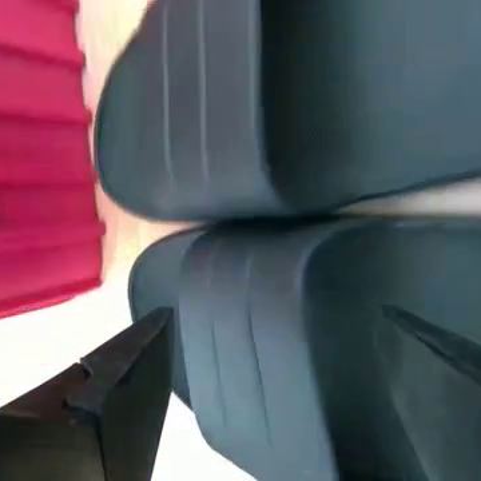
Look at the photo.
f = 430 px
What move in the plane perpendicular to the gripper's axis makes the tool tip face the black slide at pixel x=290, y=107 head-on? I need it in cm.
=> Right 0.7 cm, up 5.0 cm.
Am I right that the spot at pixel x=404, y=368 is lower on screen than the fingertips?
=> Yes.
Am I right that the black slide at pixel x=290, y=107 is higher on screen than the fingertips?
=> Yes.
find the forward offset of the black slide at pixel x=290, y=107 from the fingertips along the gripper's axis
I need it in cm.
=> 4.4 cm.
